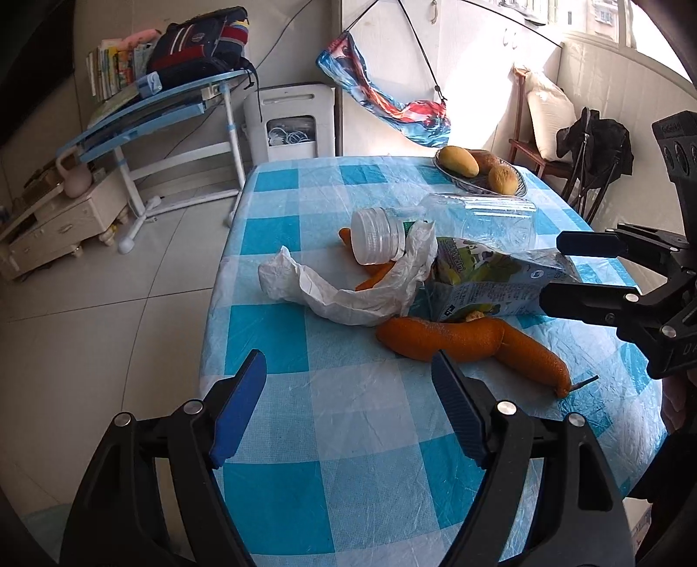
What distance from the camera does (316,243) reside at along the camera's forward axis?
0.777 ft

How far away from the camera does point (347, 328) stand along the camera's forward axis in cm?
17.8

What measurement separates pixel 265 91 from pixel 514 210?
3.274 feet

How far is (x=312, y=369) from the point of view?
15.8cm

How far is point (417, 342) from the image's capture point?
0.151 m

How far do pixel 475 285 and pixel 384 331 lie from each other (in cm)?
6.3

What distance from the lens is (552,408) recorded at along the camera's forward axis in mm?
129

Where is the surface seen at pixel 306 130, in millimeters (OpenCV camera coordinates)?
(-169, -618, 962)

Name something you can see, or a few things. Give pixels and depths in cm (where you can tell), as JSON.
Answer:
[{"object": "blue-checked table", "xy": [349, 436], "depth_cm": 13.0}, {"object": "clear plastic bottle", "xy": [479, 218]}, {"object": "milk carton", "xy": [492, 284], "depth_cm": 15.3}, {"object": "chair", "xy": [597, 148]}, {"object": "white appliance", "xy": [290, 122], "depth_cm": 92.6}, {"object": "blue desk", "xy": [144, 118], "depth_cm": 58.5}]

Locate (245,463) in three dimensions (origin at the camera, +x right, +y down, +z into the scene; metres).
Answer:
(-0.056, 0.099, 0.114)

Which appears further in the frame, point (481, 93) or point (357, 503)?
point (481, 93)

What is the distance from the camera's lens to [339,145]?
104.0 centimetres

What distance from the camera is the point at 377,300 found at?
156 millimetres

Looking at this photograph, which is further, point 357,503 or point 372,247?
point 372,247

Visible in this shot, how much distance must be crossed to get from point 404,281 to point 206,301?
74.3 cm

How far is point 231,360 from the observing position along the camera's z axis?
0.517 ft

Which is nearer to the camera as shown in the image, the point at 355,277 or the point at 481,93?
the point at 355,277

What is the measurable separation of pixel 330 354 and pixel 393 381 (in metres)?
0.043
